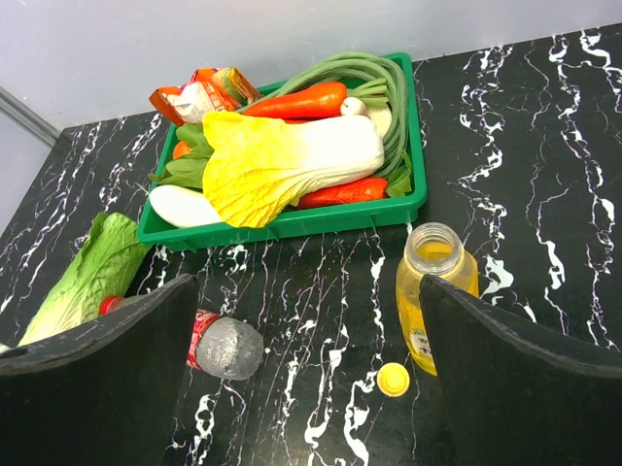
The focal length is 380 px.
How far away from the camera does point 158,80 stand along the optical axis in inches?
26.90

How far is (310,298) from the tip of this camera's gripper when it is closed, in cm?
29.9

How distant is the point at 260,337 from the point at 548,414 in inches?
14.40

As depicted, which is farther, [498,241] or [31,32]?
[31,32]

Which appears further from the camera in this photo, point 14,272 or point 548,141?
point 14,272

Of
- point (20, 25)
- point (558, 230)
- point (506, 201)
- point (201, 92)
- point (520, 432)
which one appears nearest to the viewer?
point (520, 432)

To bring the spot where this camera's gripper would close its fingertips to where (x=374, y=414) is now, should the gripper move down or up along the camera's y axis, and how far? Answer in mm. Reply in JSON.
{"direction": "down", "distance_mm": 150}

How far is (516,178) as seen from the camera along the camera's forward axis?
433 millimetres

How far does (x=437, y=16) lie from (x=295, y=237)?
362 millimetres

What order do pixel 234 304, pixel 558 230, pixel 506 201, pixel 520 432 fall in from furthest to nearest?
1. pixel 234 304
2. pixel 506 201
3. pixel 558 230
4. pixel 520 432

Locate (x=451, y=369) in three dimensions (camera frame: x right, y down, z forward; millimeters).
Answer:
(42, 41, 117)

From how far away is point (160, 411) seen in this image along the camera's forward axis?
0.112m

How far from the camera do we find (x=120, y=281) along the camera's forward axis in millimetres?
505

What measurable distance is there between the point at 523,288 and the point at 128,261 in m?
0.479

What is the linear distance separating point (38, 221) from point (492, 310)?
81.4cm

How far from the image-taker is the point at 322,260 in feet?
1.517

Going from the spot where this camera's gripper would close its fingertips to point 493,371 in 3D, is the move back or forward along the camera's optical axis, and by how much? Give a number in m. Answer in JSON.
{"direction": "back", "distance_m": 0.060}

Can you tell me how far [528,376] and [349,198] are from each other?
37.2cm

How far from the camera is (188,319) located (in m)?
0.137

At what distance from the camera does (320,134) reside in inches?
16.39

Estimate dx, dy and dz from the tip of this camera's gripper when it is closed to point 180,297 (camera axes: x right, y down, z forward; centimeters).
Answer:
(-4.4, 0.1, -2.1)

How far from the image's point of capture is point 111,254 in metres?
0.492

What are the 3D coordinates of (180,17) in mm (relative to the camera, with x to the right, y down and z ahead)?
(-203, -331, 569)

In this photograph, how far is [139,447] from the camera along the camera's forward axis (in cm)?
9.8

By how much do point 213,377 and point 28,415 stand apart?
40.4 centimetres

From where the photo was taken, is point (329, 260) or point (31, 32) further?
point (31, 32)

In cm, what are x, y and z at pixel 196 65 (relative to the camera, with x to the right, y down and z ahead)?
(-20.1, -29.3, 64.4)
